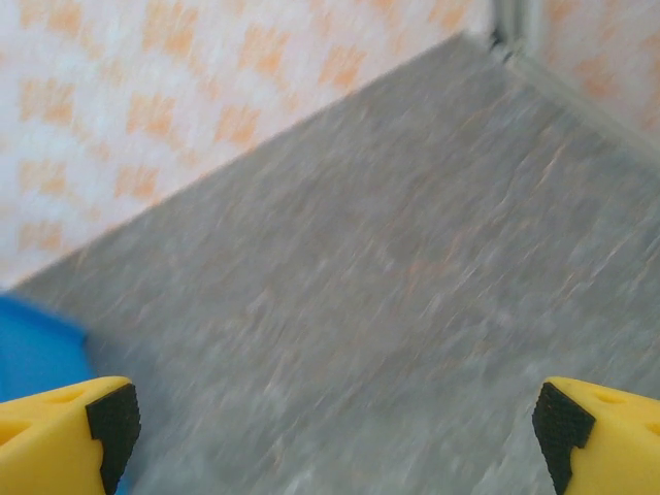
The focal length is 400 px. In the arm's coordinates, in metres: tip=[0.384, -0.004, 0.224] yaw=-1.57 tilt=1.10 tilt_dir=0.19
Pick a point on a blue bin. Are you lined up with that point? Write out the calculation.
Blue bin: pixel (42, 345)
Spot straight below the gripper: (453, 476)
Gap right in the image ≈ -0.337 m
Gap up in the image ≈ 0.109 m
Image right, in the arm's axes = (cos(yaw), sin(yaw)) = (cos(-1.57), sin(-1.57)) = (0.001, -1.000)
Image up, in the arm's axes = (-sin(yaw), cos(yaw)) = (1.000, 0.001)
Move = gap right × image right + gap up × image up = -0.337 × (0.001, -1.000) + 0.109 × (1.000, 0.001) = (0.109, 0.337) m
Goal = tip + move = (0.384, -0.004) + (0.109, 0.337) = (0.493, 0.333) m
Distance to move = √(0.109² + 0.337²) = 0.354 m
Lined up (within 0.02 m)? 0.354 ≥ 0.02, so no
